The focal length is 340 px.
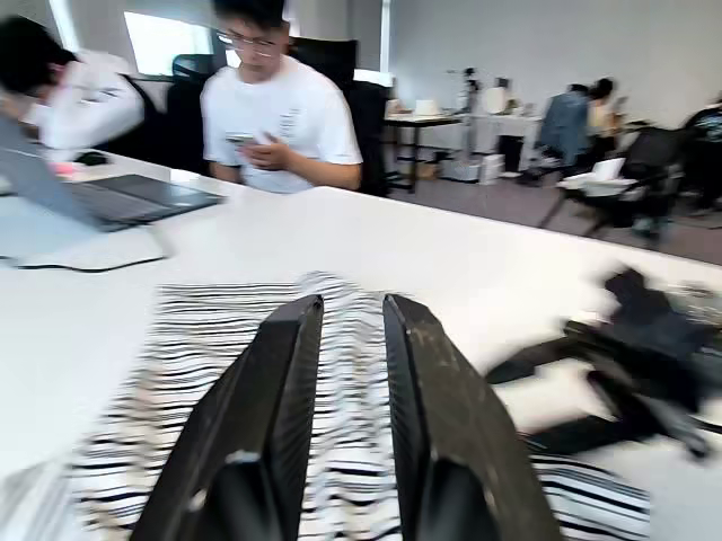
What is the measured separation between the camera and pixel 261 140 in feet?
3.123

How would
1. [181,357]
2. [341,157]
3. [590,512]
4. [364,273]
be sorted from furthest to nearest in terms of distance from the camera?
[341,157] > [364,273] > [181,357] > [590,512]

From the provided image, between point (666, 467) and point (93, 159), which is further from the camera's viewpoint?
point (93, 159)

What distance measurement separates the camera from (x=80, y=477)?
0.708ft

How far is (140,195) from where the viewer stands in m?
0.710

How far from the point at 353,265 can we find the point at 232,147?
28.18 inches

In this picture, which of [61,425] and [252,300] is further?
[252,300]

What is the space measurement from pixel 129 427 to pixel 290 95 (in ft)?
2.964

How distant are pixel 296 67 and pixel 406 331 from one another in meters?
1.048

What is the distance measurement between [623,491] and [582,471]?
24 mm

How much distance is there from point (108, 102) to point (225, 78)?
50.2 cm

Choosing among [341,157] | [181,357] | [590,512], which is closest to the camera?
[590,512]

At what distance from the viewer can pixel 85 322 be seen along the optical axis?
35.2 centimetres

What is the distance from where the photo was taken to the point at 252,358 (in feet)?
0.220

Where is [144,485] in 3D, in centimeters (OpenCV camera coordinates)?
(-13.6, 12.3, 21.3)

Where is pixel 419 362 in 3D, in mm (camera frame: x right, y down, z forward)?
(11, 14, 66)

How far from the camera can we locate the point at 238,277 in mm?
451

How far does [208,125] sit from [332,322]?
3.005 feet

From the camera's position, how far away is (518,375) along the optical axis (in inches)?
7.98

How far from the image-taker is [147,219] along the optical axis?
0.609 meters

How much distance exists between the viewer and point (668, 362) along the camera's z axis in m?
0.173

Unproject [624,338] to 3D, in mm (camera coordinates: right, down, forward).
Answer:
(140, 27, 183)

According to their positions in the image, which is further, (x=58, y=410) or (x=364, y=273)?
(x=364, y=273)
